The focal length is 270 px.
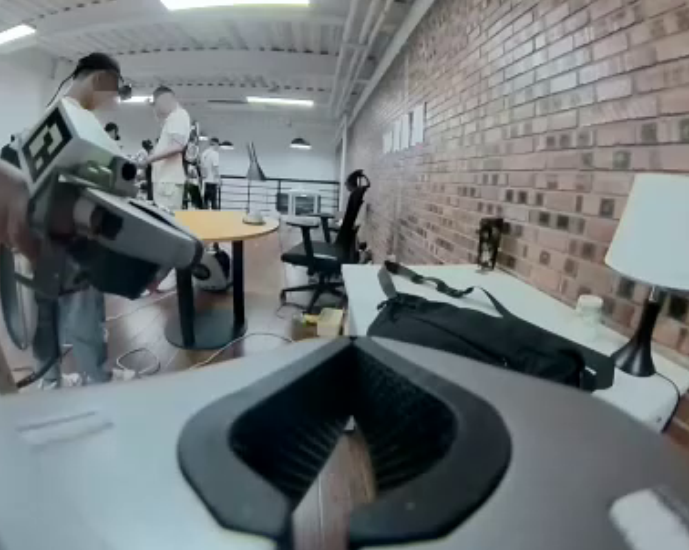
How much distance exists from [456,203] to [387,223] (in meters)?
1.435

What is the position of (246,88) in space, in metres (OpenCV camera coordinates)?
(-1.803, -3.229, 4.015)

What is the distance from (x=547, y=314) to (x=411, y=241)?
4.843 ft

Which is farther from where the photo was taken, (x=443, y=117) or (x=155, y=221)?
(x=443, y=117)

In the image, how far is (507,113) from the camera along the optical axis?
84.3 centimetres

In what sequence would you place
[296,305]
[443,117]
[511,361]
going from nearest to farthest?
1. [511,361]
2. [443,117]
3. [296,305]

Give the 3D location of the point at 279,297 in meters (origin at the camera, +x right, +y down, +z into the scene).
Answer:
(-0.580, 0.214, 2.506)

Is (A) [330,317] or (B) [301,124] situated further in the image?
(B) [301,124]

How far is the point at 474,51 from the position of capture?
3.153 ft

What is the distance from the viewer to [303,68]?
11.616ft

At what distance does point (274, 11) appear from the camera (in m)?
2.071

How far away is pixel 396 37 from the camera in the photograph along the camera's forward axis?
2.182m

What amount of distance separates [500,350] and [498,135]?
3.011 feet

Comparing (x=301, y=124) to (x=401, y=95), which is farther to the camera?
(x=301, y=124)

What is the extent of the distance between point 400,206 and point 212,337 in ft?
5.864

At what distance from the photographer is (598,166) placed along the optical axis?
0.519 meters

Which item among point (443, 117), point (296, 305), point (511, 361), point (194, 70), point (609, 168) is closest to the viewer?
point (511, 361)

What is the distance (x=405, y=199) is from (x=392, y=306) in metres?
1.755

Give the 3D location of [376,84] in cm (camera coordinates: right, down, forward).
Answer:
(44.5, -264.6, 323.9)

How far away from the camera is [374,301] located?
2.429 feet

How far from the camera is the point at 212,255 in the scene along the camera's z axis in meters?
2.344

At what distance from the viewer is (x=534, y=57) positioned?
629 millimetres

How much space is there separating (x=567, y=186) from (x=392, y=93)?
8.036 feet
